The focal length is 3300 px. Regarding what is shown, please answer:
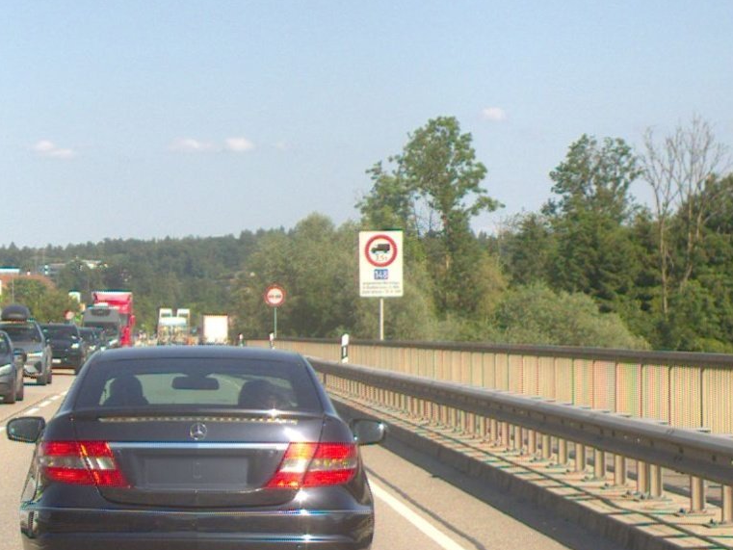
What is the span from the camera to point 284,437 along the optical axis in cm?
1489

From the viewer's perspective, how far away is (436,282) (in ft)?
253

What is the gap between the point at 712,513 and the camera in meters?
22.1

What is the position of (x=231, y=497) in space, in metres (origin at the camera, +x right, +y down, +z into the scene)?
(-0.60, 0.99, 14.79)

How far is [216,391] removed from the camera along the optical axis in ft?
48.5

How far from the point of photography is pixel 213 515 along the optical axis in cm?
1459

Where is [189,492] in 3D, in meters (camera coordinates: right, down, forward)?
(-0.80, 0.98, 14.86)

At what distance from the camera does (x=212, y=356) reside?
582 inches

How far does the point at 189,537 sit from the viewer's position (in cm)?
1475

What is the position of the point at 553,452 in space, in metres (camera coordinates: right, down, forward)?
(1.81, 1.70, 32.02)

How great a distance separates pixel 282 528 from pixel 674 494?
10.3 metres

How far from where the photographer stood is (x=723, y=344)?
30341mm

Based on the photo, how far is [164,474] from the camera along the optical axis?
47.2 ft
